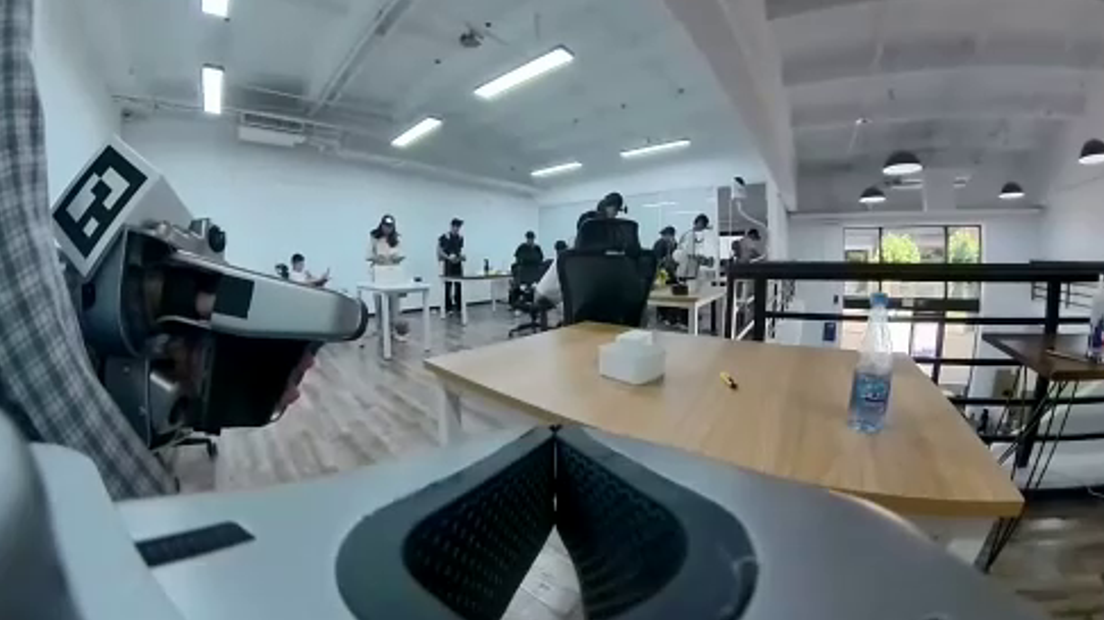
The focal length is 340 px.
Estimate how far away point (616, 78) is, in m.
4.615
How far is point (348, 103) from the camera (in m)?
4.666
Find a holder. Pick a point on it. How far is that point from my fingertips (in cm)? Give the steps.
Where the fingertips would meet: pixel (537, 428), depth ≈ 10.7 cm
Holder: pixel (632, 355), depth ≈ 74.5 cm
Forward = object depth - fingertip depth = 74.5 - 10.7 = 63.8 cm
Right of the fingertips ≈ 17.2 cm
Down from the fingertips ≈ 14.5 cm
Distance = √(forward² + right² + down²) = √(63.8² + 17.2² + 14.5²) = 67.7 cm
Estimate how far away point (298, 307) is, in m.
0.138
